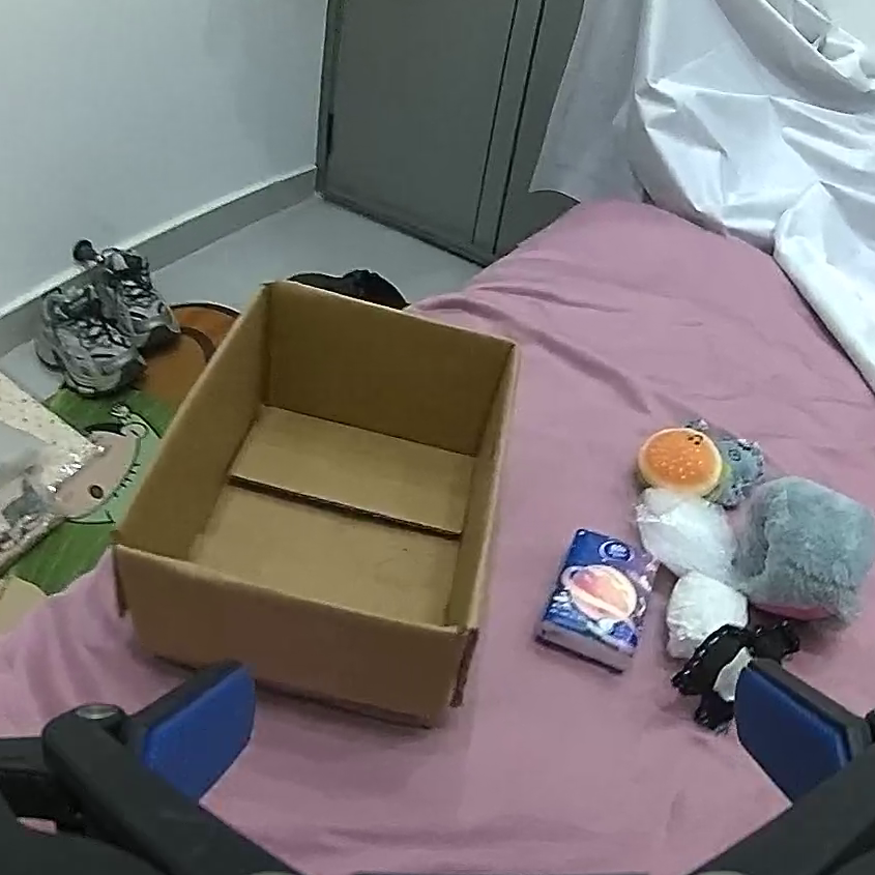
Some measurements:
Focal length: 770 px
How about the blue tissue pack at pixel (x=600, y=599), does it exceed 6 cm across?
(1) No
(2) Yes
(1) No
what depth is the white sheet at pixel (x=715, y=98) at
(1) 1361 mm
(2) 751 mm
(2) 751 mm
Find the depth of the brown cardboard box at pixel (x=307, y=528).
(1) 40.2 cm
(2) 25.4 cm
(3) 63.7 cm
(1) 40.2 cm
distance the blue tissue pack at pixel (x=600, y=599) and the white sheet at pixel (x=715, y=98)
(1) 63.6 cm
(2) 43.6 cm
(1) 63.6 cm
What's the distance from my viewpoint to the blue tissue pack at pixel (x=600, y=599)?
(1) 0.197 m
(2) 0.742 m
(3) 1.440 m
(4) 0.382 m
(4) 0.382 m
